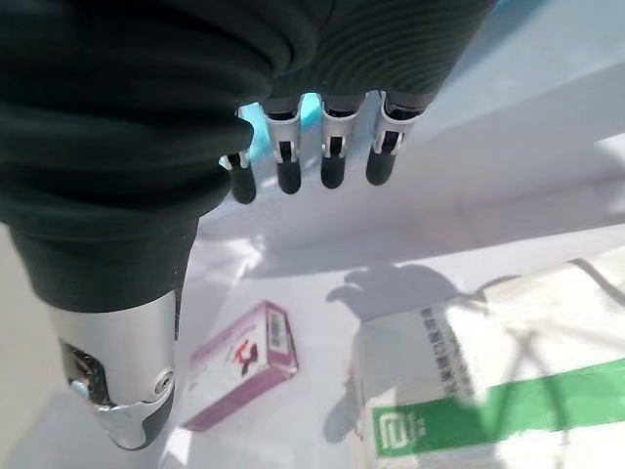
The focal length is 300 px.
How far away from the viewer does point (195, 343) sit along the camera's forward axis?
330 mm

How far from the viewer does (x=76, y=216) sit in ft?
0.150

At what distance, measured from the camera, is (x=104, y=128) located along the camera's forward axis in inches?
1.62

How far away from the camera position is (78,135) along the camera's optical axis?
40mm

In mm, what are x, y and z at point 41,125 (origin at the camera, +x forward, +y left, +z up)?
(39, 35, 14)

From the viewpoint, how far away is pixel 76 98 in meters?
0.039

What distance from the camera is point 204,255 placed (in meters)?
0.349

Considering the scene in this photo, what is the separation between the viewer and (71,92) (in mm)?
39

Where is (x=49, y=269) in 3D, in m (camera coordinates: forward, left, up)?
(0.051, 0.044, -0.006)

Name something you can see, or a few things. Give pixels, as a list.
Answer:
- green-striped box [469,391]

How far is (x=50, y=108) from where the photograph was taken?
0.039m
